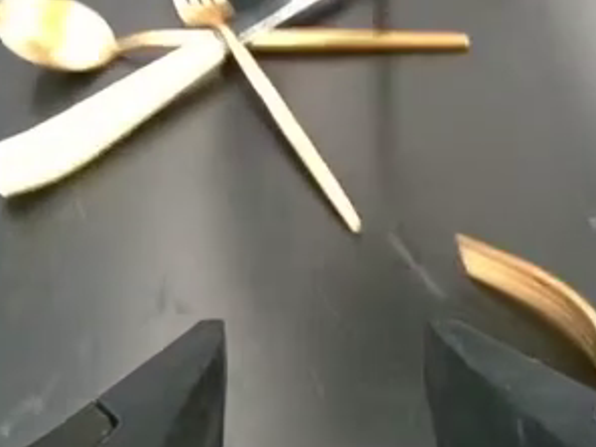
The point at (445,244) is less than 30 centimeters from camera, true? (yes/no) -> Yes.
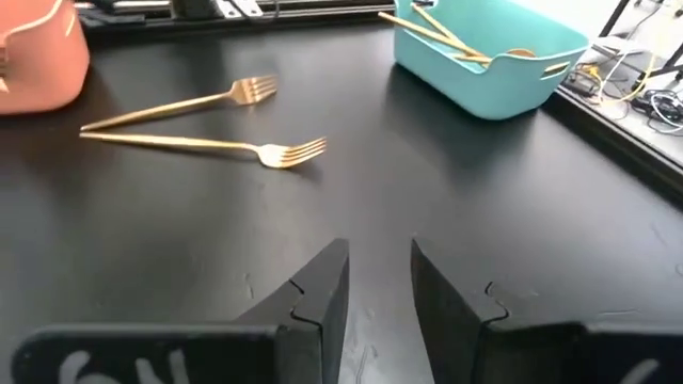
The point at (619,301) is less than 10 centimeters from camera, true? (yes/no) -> No.
